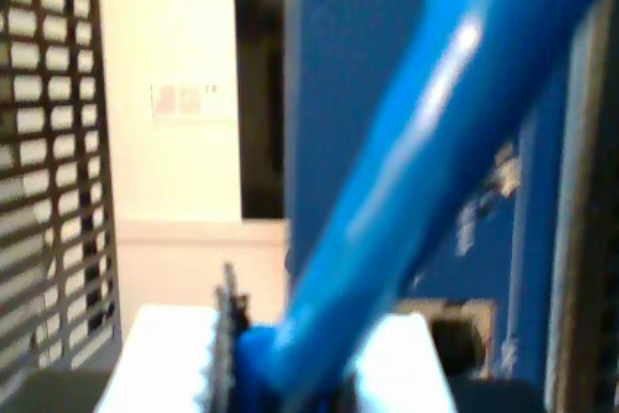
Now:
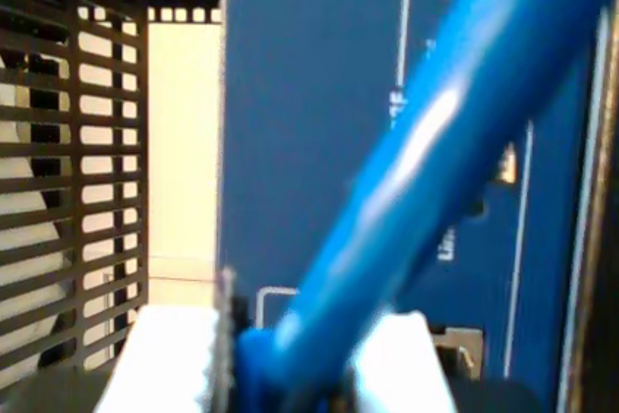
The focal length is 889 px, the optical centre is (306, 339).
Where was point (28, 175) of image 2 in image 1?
[12, 161]
